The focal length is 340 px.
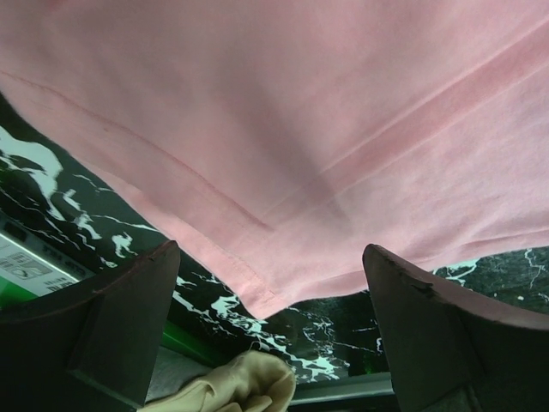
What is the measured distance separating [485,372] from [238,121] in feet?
0.342

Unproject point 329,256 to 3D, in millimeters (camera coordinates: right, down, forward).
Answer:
(28, 24, 174)

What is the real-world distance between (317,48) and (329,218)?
7.6 centimetres

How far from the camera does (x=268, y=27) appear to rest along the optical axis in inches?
4.00

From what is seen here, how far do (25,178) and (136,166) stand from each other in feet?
0.190

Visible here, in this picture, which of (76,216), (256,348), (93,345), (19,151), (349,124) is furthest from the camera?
(256,348)

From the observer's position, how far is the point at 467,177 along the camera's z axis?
134 mm

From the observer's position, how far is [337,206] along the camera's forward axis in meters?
0.152

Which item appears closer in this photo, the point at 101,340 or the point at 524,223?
the point at 101,340

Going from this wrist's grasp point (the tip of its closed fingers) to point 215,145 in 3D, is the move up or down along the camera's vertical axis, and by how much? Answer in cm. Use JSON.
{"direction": "up", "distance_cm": 4.5}

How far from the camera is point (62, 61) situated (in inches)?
4.45

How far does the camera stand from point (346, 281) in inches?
7.53

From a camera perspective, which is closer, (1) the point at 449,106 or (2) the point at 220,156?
(1) the point at 449,106

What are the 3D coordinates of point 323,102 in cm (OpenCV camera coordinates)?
(1.7, -3.7, 11.7)

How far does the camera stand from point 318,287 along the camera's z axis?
0.196 metres

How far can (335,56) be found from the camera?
0.348 ft

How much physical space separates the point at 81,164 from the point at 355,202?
122mm

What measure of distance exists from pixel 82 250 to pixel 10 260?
34 mm

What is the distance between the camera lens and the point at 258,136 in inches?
5.09

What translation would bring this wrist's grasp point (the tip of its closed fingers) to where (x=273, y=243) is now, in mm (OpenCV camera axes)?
(1, -2, 18)

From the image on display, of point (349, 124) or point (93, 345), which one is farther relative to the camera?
point (349, 124)

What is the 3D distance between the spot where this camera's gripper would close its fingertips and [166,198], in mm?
55

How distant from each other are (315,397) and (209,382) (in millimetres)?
174

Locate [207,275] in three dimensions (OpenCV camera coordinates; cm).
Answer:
(-4.1, 4.0, 20.0)

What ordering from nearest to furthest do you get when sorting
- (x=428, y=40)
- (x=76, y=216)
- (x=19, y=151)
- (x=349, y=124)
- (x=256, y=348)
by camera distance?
1. (x=428, y=40)
2. (x=349, y=124)
3. (x=19, y=151)
4. (x=76, y=216)
5. (x=256, y=348)

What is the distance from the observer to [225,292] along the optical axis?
211mm

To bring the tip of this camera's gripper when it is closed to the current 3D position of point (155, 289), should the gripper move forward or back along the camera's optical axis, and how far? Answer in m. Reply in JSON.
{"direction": "back", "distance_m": 0.030}
